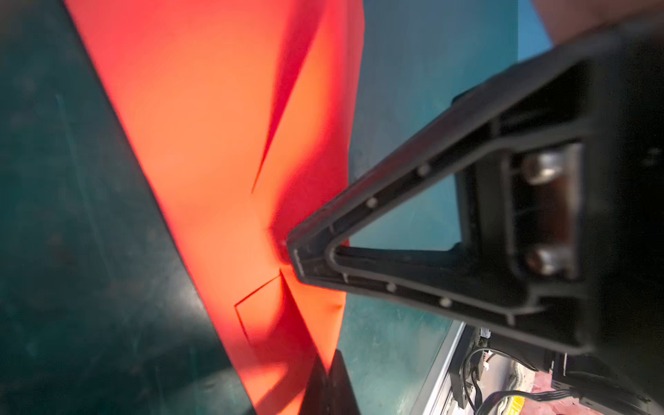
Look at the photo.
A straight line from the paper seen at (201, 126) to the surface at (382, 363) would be 5.9 inches long.
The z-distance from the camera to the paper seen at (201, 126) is 2.4 inches.
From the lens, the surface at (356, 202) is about 2.6 inches away.
